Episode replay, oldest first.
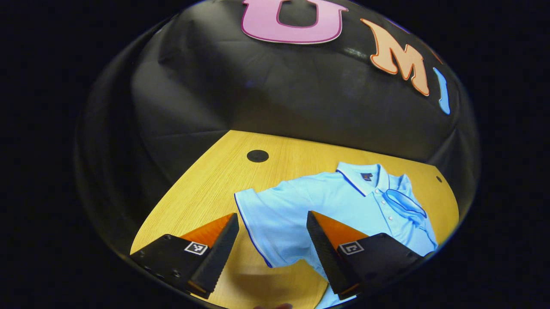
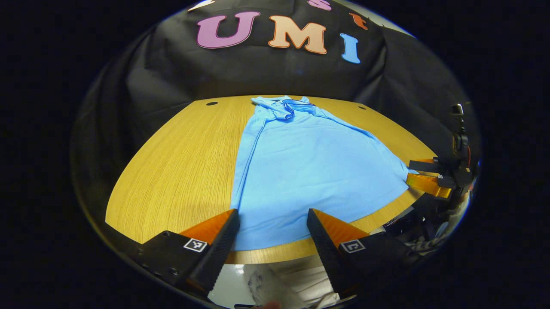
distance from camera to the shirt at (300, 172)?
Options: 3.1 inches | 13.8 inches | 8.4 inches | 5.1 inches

8.4 inches

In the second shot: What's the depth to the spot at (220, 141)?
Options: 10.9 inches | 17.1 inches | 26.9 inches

10.9 inches

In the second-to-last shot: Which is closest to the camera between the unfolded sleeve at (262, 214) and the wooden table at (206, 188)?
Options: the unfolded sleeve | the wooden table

the unfolded sleeve

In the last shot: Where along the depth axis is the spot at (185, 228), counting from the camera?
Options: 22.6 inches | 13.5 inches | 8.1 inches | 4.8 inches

4.8 inches

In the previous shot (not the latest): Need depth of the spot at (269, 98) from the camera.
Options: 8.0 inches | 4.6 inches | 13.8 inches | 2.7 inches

13.8 inches

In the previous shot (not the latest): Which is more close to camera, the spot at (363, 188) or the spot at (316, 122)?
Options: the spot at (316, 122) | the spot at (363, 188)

the spot at (363, 188)

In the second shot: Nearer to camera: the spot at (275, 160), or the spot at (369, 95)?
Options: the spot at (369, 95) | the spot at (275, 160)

the spot at (275, 160)

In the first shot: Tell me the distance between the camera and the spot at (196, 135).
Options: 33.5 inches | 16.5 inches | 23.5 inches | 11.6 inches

16.5 inches

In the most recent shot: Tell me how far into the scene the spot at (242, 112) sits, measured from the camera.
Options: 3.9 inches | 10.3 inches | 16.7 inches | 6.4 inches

16.7 inches

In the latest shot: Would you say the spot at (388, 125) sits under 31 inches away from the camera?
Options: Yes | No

Yes

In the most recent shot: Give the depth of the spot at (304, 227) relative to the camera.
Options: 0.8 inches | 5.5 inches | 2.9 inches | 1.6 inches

5.5 inches

